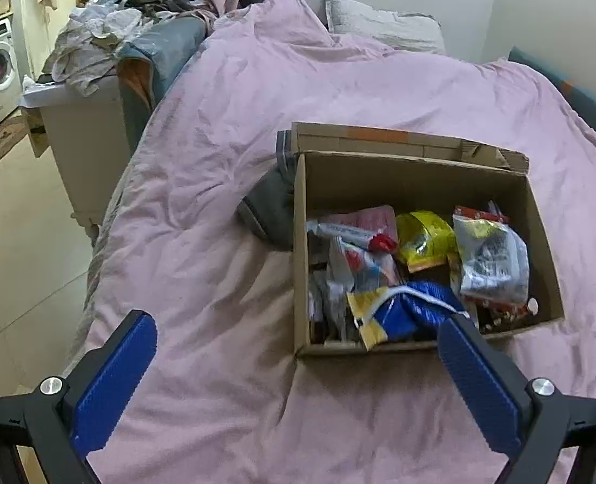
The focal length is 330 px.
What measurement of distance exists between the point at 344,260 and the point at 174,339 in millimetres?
181

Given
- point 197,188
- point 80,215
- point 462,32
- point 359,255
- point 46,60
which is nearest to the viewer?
point 359,255

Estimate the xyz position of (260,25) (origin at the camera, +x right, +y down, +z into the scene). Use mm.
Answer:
(-106, -607, 793)

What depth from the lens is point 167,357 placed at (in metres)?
0.28

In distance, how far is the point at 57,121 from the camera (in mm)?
661

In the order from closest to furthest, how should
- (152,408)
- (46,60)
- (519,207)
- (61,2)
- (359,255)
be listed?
1. (152,408)
2. (359,255)
3. (519,207)
4. (46,60)
5. (61,2)

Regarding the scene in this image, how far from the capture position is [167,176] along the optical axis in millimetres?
425

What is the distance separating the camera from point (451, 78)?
0.93 meters

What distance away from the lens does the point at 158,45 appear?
16.89 inches

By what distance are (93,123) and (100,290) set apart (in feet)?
1.78

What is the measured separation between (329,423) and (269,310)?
134 mm

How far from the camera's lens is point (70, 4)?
1.97 m

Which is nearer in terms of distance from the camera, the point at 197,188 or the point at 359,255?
the point at 359,255

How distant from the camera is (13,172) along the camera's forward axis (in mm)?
1245

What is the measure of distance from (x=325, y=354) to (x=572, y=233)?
53.0 cm

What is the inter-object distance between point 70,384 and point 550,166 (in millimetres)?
895

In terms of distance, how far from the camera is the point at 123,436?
21.9 cm

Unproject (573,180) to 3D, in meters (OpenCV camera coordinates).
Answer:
(0.682, -0.137, 0.604)

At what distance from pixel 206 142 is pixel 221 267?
0.725ft

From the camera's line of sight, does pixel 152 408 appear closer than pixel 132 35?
Yes

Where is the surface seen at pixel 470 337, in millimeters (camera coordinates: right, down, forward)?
(53, 30, 90)

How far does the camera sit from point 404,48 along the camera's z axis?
128.3 centimetres

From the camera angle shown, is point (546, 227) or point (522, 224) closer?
point (522, 224)
